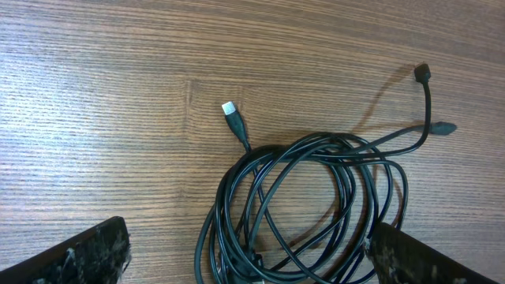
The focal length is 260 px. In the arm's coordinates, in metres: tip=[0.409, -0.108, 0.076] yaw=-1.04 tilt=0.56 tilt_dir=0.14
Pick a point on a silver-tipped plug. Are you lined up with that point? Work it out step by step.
Silver-tipped plug: pixel (230, 110)
Going straight down, the gripper lands at: (227, 203)
Error right in the picture ≈ 0.003 m
Error up in the picture ≈ 0.061 m
Picture right, in the arm's axes = (cos(yaw), sin(yaw)) = (cos(-1.04), sin(-1.04)) = (0.506, -0.862)
Picture up, in the arm's axes = (-sin(yaw), cos(yaw)) = (0.862, 0.506)
Move = error right × picture right + error up × picture up = 0.003 × (0.506, -0.862) + 0.061 × (0.862, 0.506) = (0.054, 0.028) m
Target = tip + move = (0.409, -0.108) + (0.054, 0.028) = (0.463, -0.080) m
Length of the move = √(0.054² + 0.028²) = 0.061 m
Lined up (within 0.02 m)? 0.061 ≥ 0.02, so no
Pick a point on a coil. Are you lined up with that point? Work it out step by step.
Coil: pixel (307, 207)
Going straight down, the gripper lands at: (227, 203)
Error right in the picture ≈ 0.065 m
Error up in the picture ≈ -0.009 m
Picture right, in the arm's axes = (cos(yaw), sin(yaw)) = (cos(-1.04), sin(-1.04)) = (0.506, -0.862)
Picture up, in the arm's axes = (-sin(yaw), cos(yaw)) = (0.862, 0.506)
Move = error right × picture right + error up × picture up = 0.065 × (0.506, -0.862) + (-0.009) × (0.862, 0.506) = (0.025, -0.061) m
Target = tip + move = (0.409, -0.108) + (0.025, -0.061) = (0.434, -0.169) m
Length of the move = √(0.025² + (-0.061)²) = 0.066 m
Lined up (within 0.02 m)? 0.066 ≥ 0.02, so no
